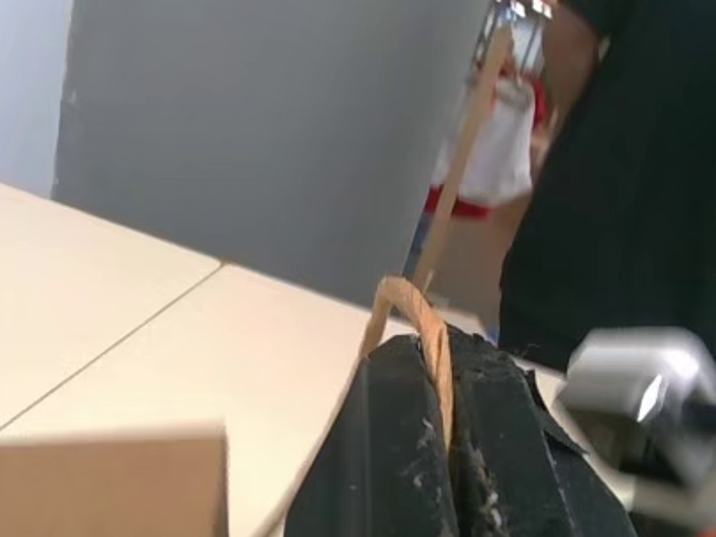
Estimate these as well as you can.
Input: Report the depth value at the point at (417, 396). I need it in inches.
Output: 2.8 inches
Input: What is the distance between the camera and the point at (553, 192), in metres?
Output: 0.934 metres
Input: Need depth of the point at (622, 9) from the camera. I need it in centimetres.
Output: 87.5 centimetres
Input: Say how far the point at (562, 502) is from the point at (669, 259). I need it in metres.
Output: 0.922 metres
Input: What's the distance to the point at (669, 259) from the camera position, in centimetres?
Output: 89.8 centimetres
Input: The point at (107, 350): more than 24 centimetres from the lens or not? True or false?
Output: true
